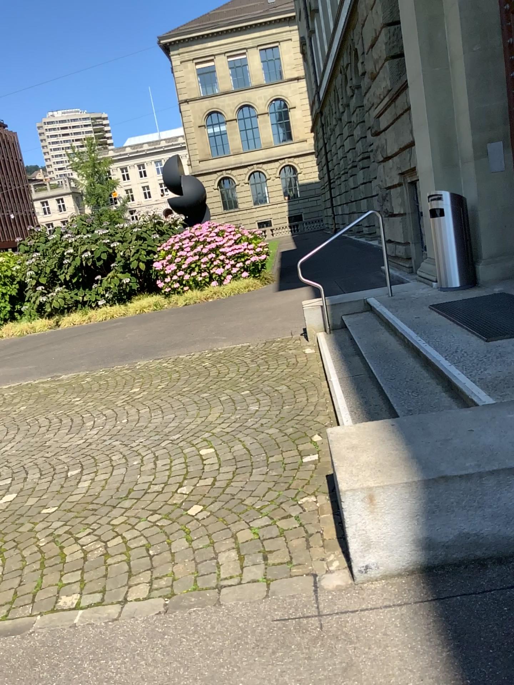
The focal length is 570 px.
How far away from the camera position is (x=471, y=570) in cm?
221

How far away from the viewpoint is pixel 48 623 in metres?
2.39

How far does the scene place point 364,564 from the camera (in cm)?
227

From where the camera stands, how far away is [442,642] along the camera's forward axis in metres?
1.88

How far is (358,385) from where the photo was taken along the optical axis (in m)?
4.28

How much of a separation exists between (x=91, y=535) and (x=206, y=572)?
82 cm

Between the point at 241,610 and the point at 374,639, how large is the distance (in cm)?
55

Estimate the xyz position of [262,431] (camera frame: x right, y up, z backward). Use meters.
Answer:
(0.05, -0.70, -4.12)

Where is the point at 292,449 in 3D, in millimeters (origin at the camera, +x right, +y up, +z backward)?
(234, -743, -3676)

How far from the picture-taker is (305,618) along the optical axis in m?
2.12

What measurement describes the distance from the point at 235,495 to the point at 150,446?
124cm

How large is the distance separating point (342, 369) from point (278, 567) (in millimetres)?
2554

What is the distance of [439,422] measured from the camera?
8.50 feet

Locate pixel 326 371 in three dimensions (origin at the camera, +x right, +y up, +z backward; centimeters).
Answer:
(62, -32, -495)

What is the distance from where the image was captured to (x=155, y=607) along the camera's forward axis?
92.9 inches

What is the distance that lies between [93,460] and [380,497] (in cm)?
252

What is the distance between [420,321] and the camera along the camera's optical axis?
4.79 metres

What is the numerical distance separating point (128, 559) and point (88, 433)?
2.13m
